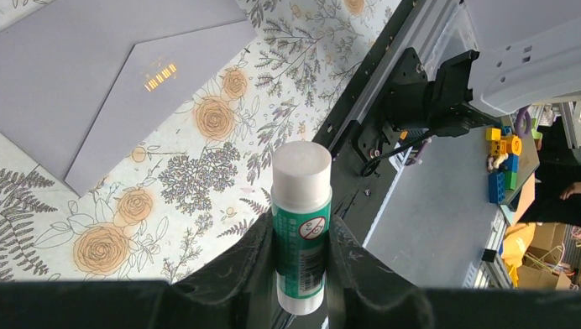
depth from camera for pixel (145, 139)
A. 60.7 centimeters
B. 30.6 centimeters
C. 15.4 centimeters
B
So how far away from us is pixel (7, 4) in this picture?
A. 24.8 centimeters
B. 16.8 centimeters
A
Checking: how far is pixel (138, 264) from pixel (7, 4)?
A. 33.9 centimeters
B. 12.6 centimeters
C. 55.7 centimeters
D. 20.6 centimeters
D
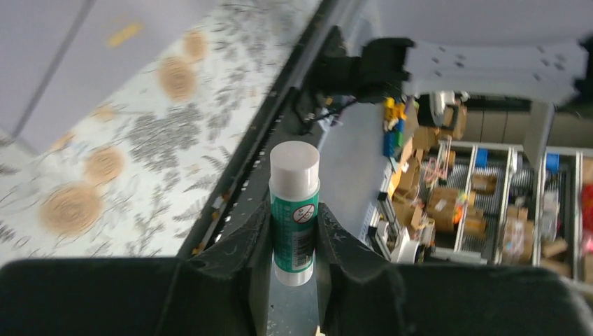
depth from camera for pixel (165, 219)
A. 30.1 centimeters
B. 15.6 centimeters
A
So how far away from us is pixel (229, 221) in this picture?
A. 78.2 centimeters
B. 37.5 centimeters
C. 162.8 centimeters
D. 18.0 centimeters
B
Checking: how far is pixel (163, 180) from pixel (353, 174)?
A. 23.1 centimeters
B. 11.1 centimeters
C. 99.2 centimeters
D. 47.8 centimeters
D
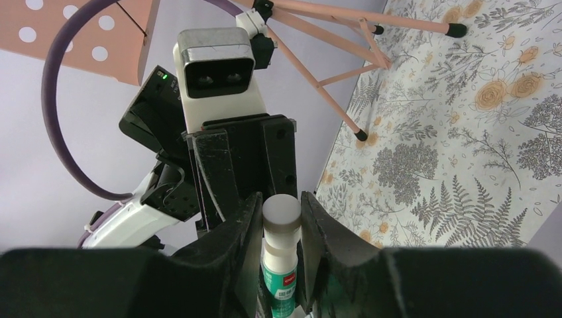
depth from camera for pixel (235, 112)
A. 13.2 centimeters
B. 20.6 centimeters
B
So how far away from us is pixel (217, 54) in this picture?
A. 16.2 centimeters
B. 32.9 centimeters
A
Checking: how far is pixel (217, 54) from pixel (235, 112)?
A. 21.9 centimeters
B. 5.1 centimeters
C. 10.6 centimeters
B
